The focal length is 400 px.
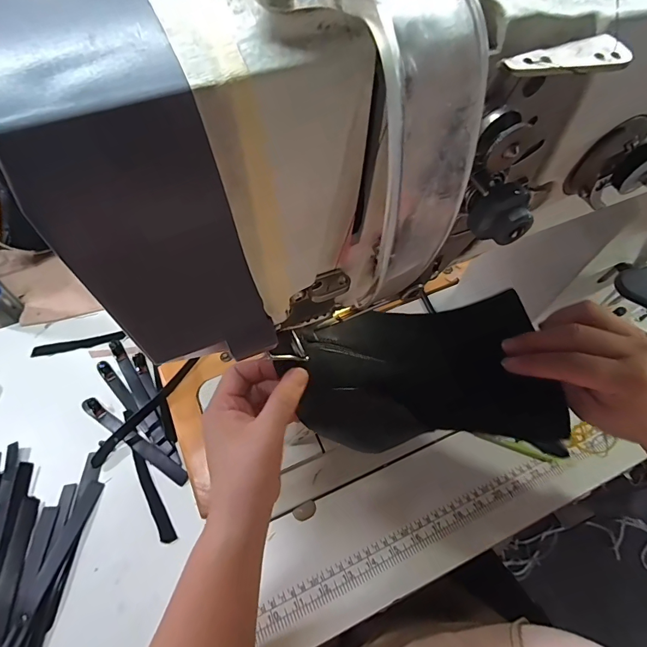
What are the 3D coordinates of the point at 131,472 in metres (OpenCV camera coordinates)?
(-0.217, 0.168, 0.450)

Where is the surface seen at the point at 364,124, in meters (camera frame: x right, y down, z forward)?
(0.012, -0.061, 0.122)

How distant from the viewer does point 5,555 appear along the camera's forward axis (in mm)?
394

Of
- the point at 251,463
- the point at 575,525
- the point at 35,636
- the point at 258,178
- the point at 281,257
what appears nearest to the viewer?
the point at 258,178

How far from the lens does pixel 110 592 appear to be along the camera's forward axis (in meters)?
0.38

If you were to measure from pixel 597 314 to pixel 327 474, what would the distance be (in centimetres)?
30.3

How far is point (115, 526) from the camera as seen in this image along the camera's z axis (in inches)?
16.39

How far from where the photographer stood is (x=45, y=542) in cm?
40.7

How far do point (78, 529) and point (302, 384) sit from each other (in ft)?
1.05

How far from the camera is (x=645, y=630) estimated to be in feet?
2.97

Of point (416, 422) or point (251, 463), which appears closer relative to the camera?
point (251, 463)

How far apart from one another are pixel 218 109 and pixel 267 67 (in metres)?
0.02

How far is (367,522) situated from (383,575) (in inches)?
1.88

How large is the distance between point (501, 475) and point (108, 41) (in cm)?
48.2

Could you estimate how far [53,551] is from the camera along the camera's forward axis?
40.3 cm

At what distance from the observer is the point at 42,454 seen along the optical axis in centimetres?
46.6

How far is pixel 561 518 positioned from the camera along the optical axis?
39.58 inches

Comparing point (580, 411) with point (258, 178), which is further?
point (580, 411)

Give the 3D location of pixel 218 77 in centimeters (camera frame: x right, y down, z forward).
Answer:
(-2.6, -6.0, 9.7)

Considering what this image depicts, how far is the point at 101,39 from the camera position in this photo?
95 millimetres

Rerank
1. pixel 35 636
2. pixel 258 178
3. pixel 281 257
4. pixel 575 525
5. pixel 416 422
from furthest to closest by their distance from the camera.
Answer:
pixel 575 525, pixel 35 636, pixel 416 422, pixel 281 257, pixel 258 178

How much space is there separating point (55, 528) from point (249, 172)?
474 mm

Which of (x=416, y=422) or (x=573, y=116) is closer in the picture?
(x=573, y=116)
